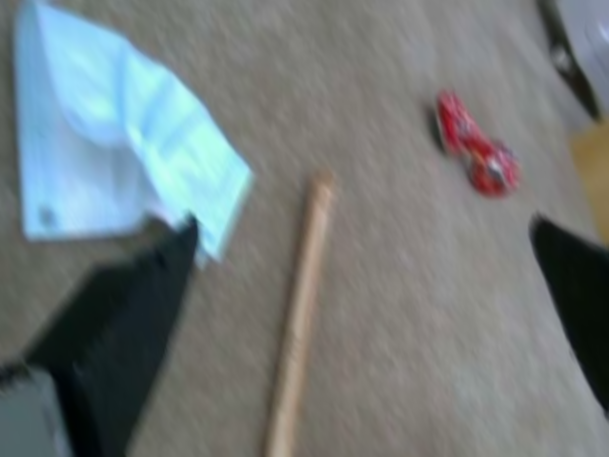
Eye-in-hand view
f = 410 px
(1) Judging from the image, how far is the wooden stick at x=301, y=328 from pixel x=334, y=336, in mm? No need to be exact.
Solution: 45
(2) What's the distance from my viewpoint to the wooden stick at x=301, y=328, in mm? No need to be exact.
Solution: 267
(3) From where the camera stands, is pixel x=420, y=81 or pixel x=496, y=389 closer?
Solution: pixel x=496, y=389
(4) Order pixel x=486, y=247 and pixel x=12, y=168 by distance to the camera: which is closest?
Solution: pixel x=12, y=168
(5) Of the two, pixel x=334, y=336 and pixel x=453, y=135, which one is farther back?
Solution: pixel x=453, y=135
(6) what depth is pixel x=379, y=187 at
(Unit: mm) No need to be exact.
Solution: 392
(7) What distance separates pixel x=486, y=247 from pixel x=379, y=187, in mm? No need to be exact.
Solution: 208
